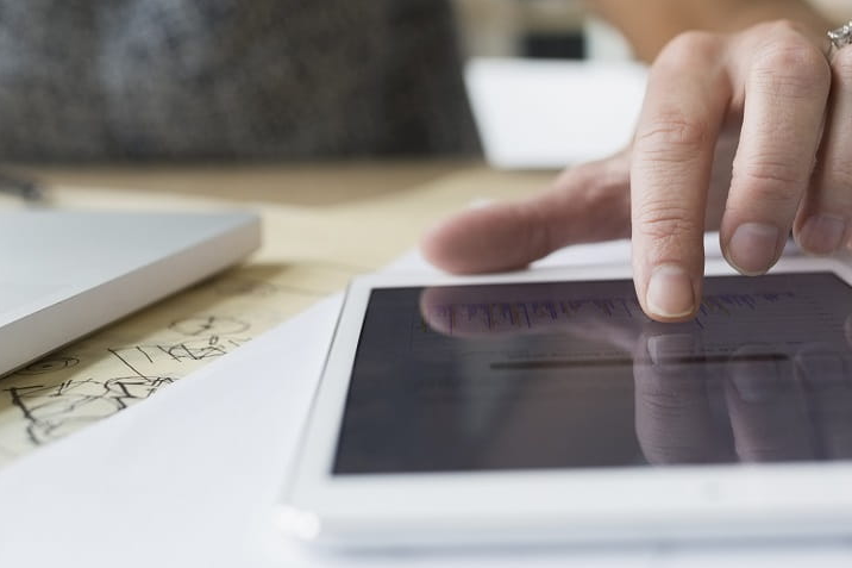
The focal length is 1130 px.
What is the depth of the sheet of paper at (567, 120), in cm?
155.1
